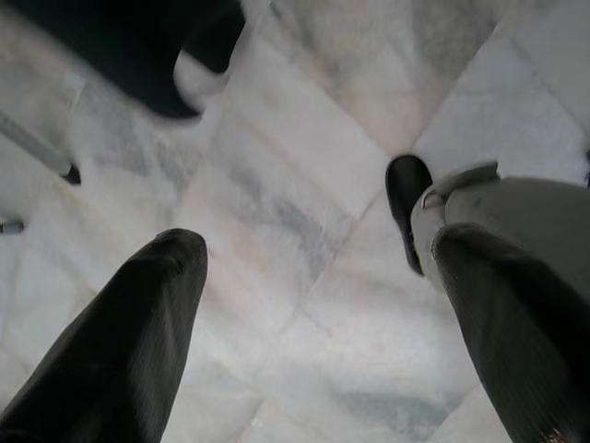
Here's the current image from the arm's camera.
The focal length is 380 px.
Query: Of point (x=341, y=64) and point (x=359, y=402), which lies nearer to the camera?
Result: Point (x=341, y=64).
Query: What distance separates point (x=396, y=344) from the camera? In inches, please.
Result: About 24.9 inches.
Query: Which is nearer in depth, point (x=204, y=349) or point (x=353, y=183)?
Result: Point (x=353, y=183).
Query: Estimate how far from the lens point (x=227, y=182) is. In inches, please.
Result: About 25.3 inches.
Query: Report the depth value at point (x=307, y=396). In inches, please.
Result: About 27.0 inches.
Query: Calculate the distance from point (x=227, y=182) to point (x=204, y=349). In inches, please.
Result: About 12.7 inches.
